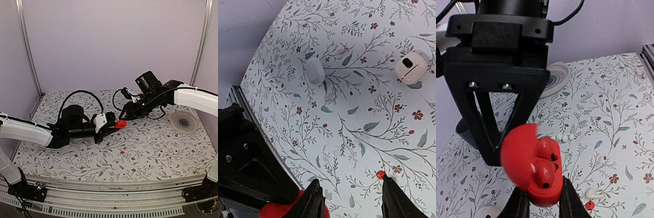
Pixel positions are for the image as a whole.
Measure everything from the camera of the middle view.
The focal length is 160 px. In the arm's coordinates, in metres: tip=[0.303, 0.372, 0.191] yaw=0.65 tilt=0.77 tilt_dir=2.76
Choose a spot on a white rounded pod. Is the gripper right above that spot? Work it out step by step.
White rounded pod: at (411, 68)
Going straight down, the gripper lands at: (400, 152)
Offset right in the image ≈ 0.031 m
Offset up in the image ≈ 0.132 m
Image right, in the arm's axes = (cos(yaw), sin(yaw)) = (cos(0.65), sin(0.65)) = (0.796, 0.605)
Image up, in the arm's axes = (-sin(yaw), cos(yaw)) = (-0.605, 0.796)
Move = offset right · image right + offset up · image up = 0.031 · (0.796, 0.605) + 0.132 · (-0.605, 0.796) = (-0.055, 0.124) m
Target = tip + move = (0.303, 0.372) + (-0.055, 0.124) = (0.248, 0.496) m
Distance to move = √((-0.055)² + 0.124²) = 0.136 m
Lined up (within 0.02 m)? 0.136 ≥ 0.02, so no
